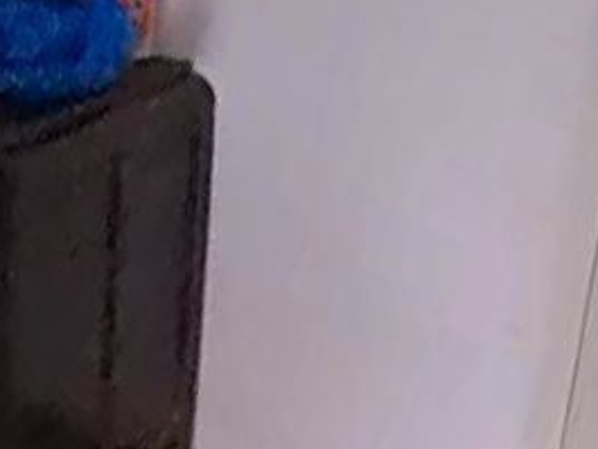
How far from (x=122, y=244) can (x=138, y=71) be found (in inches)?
11.45

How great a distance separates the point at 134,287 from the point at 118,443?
357 mm

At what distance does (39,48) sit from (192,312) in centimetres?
54.5

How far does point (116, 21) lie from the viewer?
1.513 m

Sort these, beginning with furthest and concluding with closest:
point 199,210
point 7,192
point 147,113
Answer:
point 199,210, point 147,113, point 7,192

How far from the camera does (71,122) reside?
4.652 feet

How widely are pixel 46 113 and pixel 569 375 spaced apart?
997 mm

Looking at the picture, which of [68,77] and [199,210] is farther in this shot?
[199,210]

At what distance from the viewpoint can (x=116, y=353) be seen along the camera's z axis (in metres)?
1.926

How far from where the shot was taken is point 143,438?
2005mm

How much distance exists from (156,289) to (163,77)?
316 mm

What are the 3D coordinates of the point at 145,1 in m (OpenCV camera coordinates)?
(-0.201, -0.293, 1.666)

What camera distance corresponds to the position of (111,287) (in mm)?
1826

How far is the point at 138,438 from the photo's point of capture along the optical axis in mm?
2007

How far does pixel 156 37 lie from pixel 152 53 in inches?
1.57

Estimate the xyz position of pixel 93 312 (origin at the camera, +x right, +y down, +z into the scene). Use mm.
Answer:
(-306, 131, 1891)

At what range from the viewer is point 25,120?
1431mm

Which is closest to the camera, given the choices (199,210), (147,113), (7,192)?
(7,192)

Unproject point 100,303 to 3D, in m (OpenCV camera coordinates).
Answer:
(-0.291, 0.116, 1.864)

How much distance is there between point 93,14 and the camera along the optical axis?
1483 millimetres

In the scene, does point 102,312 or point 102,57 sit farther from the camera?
point 102,312

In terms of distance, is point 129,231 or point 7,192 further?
point 129,231

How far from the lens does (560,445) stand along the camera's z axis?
2056 mm
